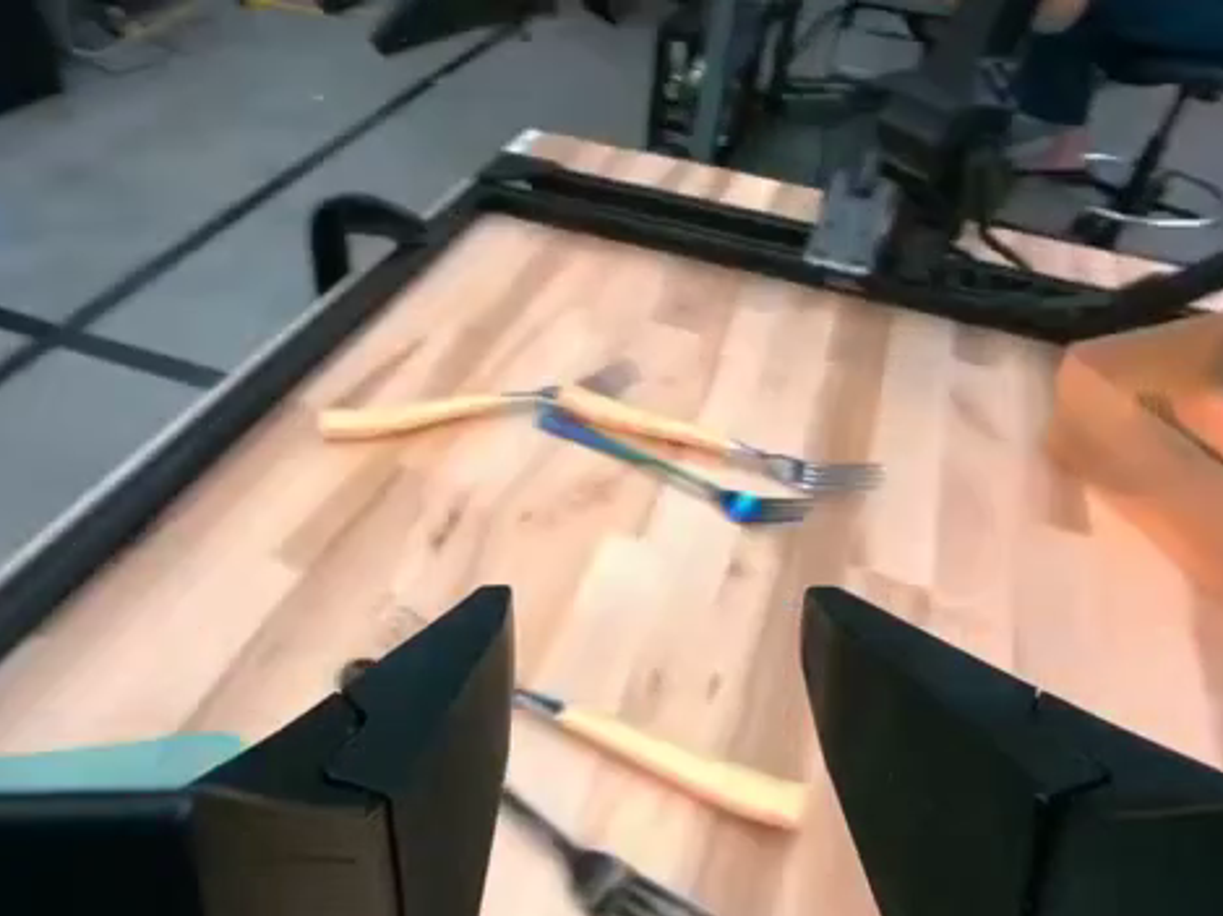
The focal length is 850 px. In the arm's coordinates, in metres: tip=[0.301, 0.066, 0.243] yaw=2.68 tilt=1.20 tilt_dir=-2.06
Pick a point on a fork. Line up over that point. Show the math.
Fork: pixel (749, 510)
Where the gripper would land: below the image
Gap right in the image ≈ 0.102 m
Gap up in the image ≈ 0.283 m
Image right, in the arm's axes = (cos(yaw), sin(yaw)) = (cos(2.68), sin(2.68)) = (-0.895, 0.445)
Image up, in the arm's axes = (-sin(yaw), cos(yaw)) = (-0.445, -0.895)
Move = gap right × image right + gap up × image up = 0.102 × (-0.895, 0.445) + 0.283 × (-0.445, -0.895) = (-0.217, -0.208) m
Target = tip + move = (0.301, 0.066) + (-0.217, -0.208) = (0.084, -0.142) m
Distance to move = √((-0.217)² + (-0.208)²) = 0.301 m
Lined up before moving (within 0.02 m)? 0.301 ≥ 0.02, so no
